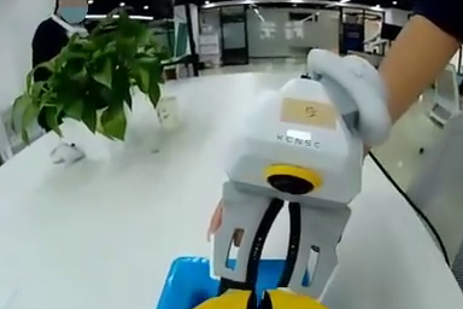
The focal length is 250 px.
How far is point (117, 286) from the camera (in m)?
0.244
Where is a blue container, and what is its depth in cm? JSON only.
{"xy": [188, 284], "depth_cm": 22.5}
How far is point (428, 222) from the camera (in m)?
0.311
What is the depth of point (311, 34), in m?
5.278
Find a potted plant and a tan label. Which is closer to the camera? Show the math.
Potted plant: at (89, 85), depth: about 39.5 cm
Tan label: at (302, 111), depth: about 11.6 cm
Compare the depths: 11.6 < 39.5
Closer: tan label
